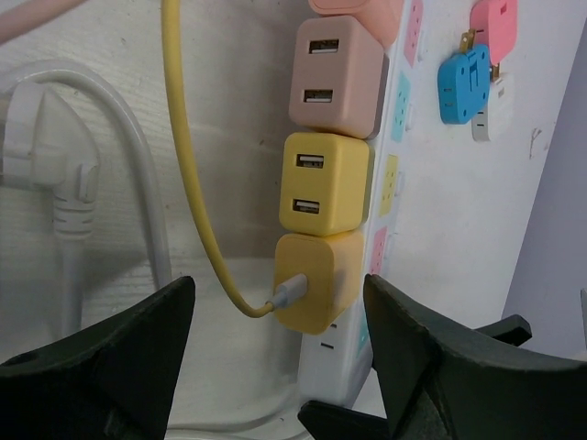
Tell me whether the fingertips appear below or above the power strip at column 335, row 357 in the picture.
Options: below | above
above
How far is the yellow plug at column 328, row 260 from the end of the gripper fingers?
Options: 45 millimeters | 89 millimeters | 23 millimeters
23 millimeters
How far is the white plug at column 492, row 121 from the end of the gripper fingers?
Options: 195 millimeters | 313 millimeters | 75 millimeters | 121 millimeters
313 millimeters
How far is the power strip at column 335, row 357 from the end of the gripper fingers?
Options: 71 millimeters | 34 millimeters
71 millimeters
